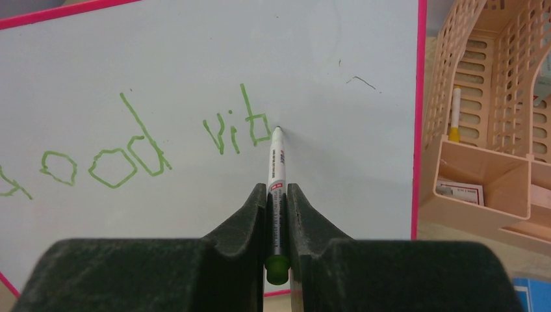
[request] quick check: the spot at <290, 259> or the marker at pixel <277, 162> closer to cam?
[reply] the spot at <290, 259>
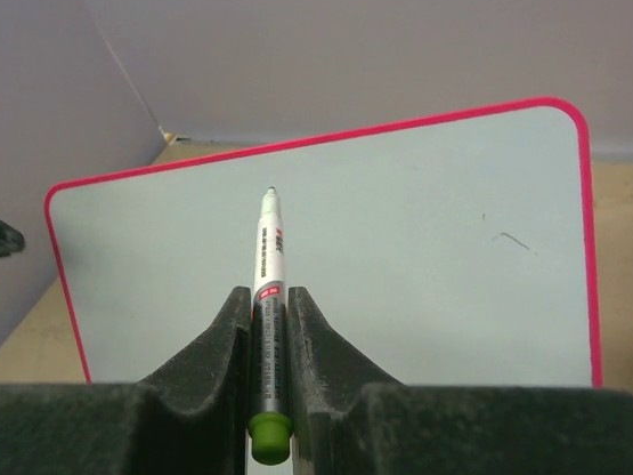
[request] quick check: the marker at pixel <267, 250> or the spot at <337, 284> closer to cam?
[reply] the marker at pixel <267, 250>
